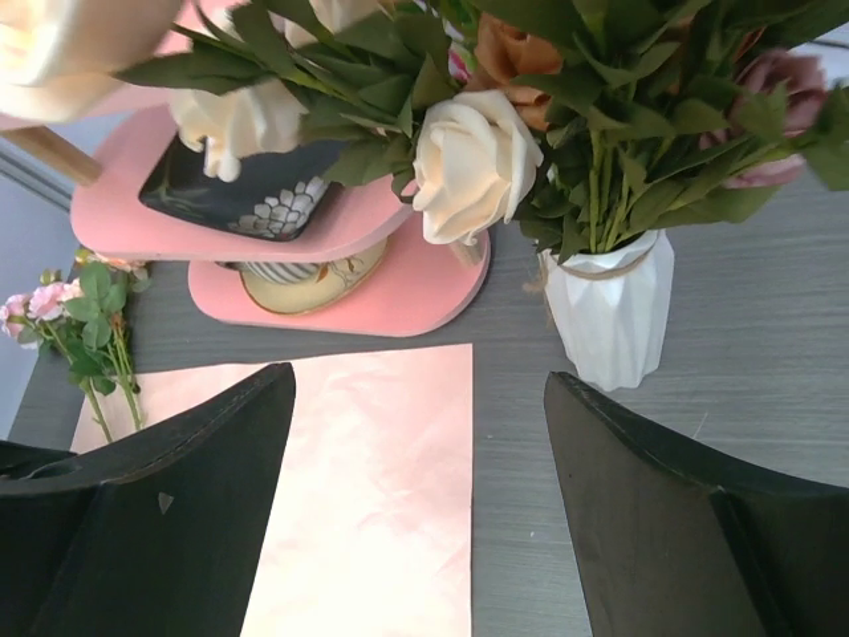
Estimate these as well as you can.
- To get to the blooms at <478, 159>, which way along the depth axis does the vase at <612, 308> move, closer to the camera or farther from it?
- closer
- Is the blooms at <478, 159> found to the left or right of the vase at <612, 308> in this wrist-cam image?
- left
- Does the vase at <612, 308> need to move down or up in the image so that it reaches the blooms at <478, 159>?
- up
